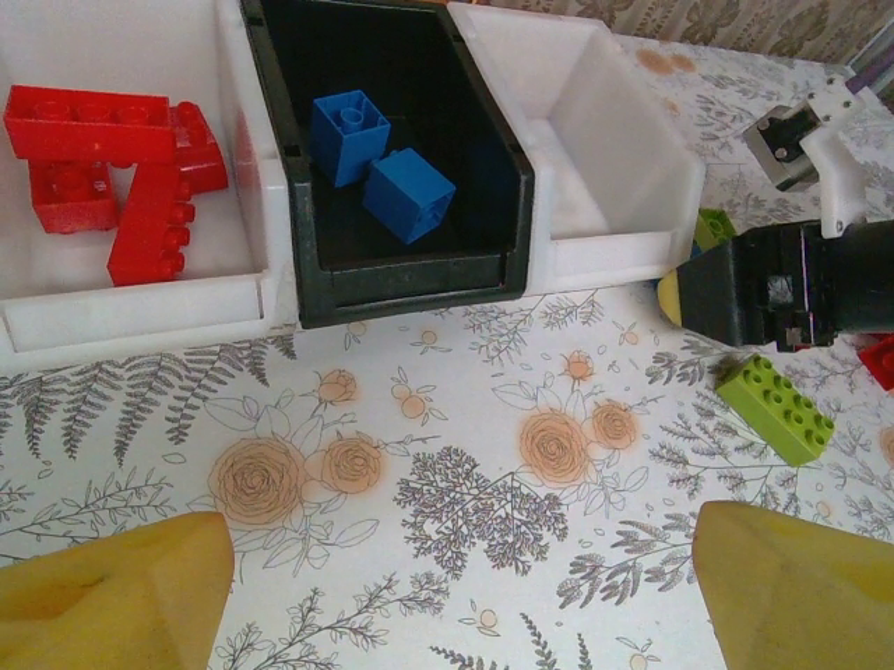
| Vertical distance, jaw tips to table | 156 millimetres |
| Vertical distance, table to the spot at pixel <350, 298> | 39 millimetres |
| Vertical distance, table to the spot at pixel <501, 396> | 0 millimetres |
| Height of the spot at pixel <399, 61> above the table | 51 millimetres |
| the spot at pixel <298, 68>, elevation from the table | 44 millimetres |
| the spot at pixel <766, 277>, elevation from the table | 78 millimetres |
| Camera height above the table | 249 millimetres |
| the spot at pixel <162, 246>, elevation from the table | 32 millimetres |
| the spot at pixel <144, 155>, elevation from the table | 39 millimetres |
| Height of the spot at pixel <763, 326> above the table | 61 millimetres |
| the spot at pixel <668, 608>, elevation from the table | 0 millimetres |
